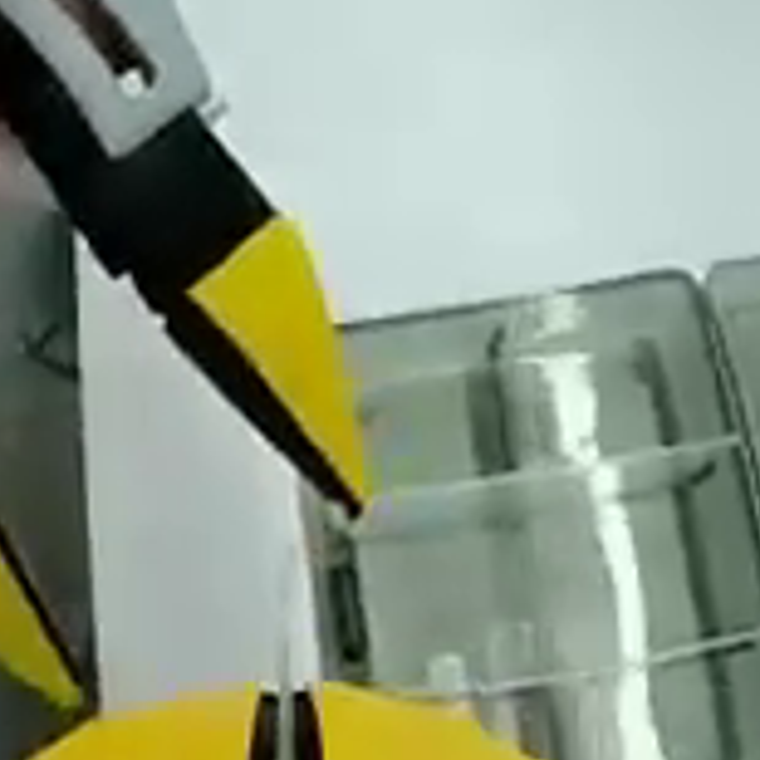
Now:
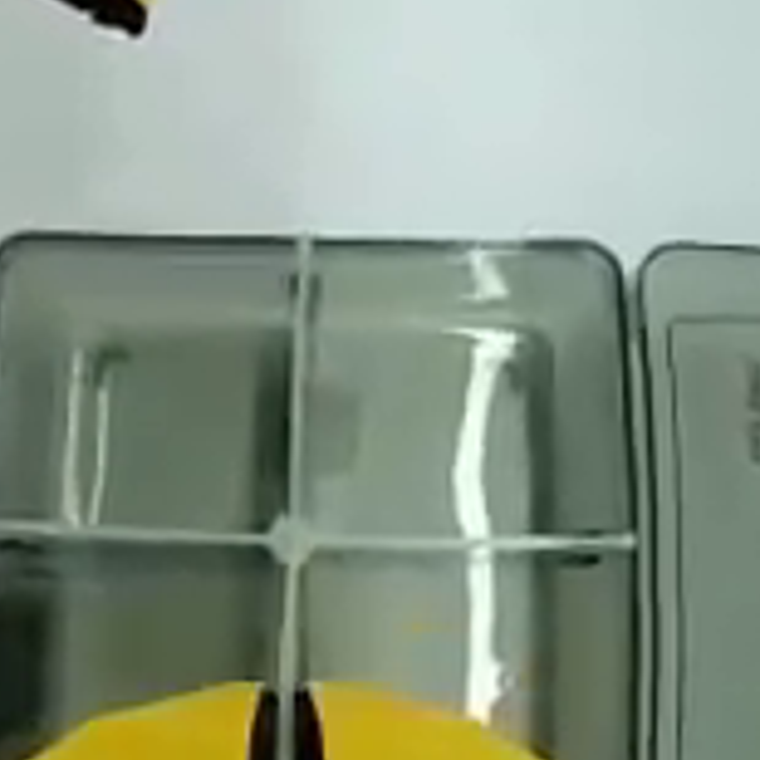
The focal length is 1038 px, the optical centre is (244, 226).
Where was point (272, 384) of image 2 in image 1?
[480, 405]
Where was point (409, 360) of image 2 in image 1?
[565, 373]
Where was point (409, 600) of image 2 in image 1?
[593, 532]
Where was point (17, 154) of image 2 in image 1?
hidden
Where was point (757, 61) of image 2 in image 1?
[757, 127]
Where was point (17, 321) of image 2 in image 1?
hidden
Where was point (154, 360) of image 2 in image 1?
[396, 404]
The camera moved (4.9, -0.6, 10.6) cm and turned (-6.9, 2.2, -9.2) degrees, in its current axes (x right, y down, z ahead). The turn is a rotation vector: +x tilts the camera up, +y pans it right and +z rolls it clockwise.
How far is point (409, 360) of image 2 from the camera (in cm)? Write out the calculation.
Same point in image 1: (565, 373)
Lens distortion: too large to triangulate
Depth ≈ 22.0 cm
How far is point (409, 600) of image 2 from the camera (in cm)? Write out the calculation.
Same point in image 1: (593, 532)
Lens distortion: too large to triangulate
Depth ≈ 20.2 cm
